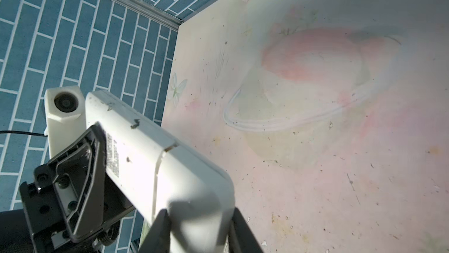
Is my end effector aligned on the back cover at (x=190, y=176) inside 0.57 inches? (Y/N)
N
